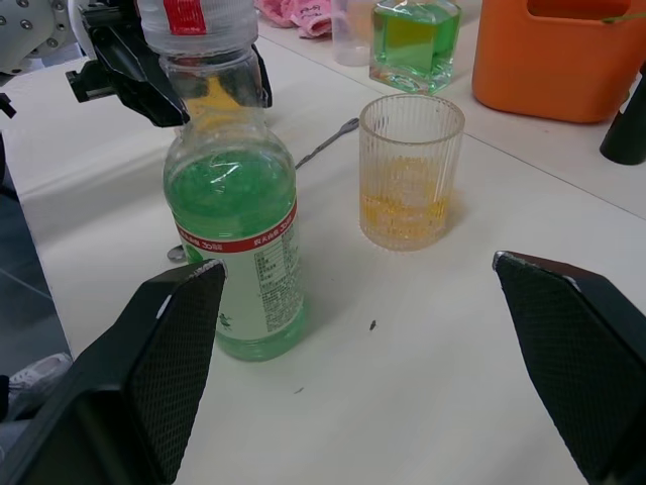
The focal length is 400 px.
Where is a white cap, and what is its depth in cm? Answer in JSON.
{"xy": [180, 27], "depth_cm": 12.4}
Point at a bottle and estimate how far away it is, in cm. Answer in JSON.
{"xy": [416, 32], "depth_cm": 43.2}
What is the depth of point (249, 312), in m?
0.210
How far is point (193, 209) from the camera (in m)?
0.169
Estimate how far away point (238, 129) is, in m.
0.163
